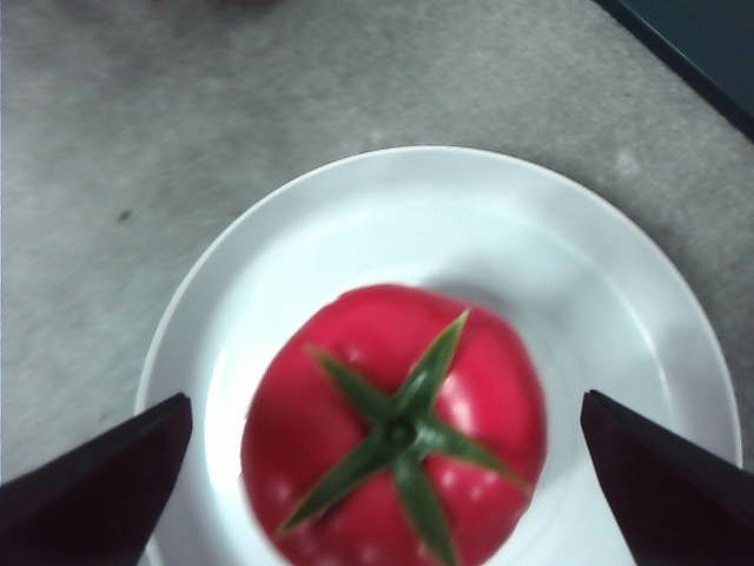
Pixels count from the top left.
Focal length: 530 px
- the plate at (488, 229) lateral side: Right.
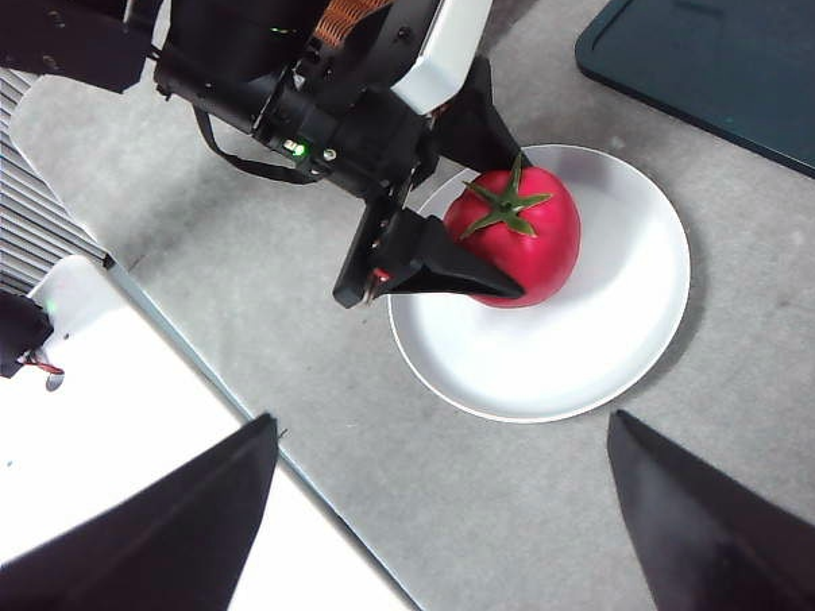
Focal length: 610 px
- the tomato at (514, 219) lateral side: Right.
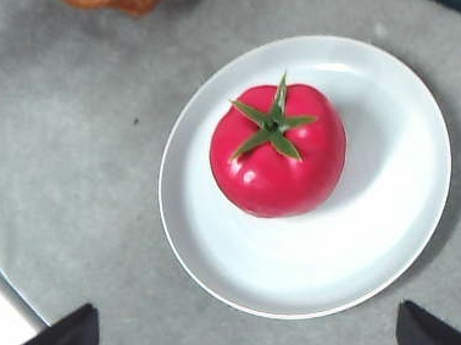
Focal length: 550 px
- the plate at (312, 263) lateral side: Right.
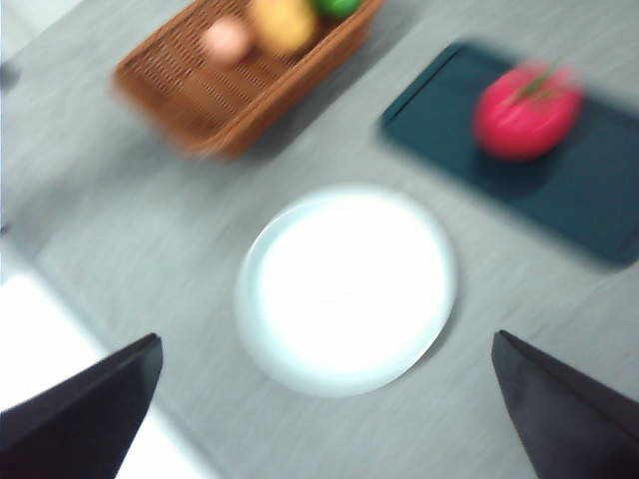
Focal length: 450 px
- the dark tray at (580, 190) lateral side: Right.
